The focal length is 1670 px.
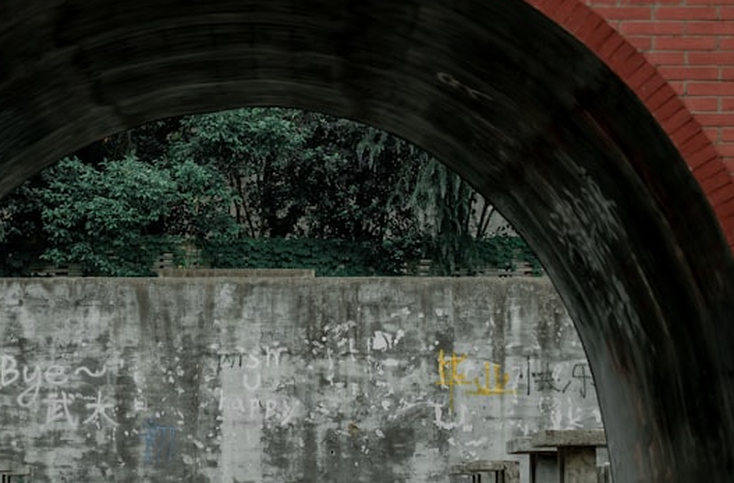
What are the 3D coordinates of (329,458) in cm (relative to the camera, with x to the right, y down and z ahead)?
(-58, 337, 2585)

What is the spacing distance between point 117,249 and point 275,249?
3.46 meters

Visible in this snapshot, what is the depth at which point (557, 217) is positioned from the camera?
12.3m

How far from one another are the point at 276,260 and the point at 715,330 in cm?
2558

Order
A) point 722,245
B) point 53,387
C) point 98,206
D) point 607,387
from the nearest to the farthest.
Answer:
point 722,245
point 607,387
point 53,387
point 98,206

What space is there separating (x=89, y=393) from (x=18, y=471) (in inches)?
63.5

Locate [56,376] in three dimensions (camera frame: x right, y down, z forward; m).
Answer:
(-4.84, 2.11, 25.79)

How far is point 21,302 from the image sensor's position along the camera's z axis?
26.0m

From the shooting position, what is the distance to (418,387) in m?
26.1

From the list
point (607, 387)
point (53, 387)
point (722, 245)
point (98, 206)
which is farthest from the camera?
point (98, 206)

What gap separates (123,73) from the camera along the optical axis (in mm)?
11632

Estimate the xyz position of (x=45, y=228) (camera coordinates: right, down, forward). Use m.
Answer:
(-6.93, -0.27, 35.62)

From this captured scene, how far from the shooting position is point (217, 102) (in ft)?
44.3

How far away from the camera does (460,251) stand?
119 feet

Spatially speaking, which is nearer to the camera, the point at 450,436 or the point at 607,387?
the point at 607,387

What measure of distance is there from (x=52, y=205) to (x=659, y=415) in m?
25.5

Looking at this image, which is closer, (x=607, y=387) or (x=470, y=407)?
(x=607, y=387)

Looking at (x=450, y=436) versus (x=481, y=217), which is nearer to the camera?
(x=450, y=436)

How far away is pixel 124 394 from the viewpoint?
25.7 metres

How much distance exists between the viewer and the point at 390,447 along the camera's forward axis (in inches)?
1020

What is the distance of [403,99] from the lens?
40.0ft

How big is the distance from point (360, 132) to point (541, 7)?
2865cm

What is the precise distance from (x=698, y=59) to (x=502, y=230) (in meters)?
29.6
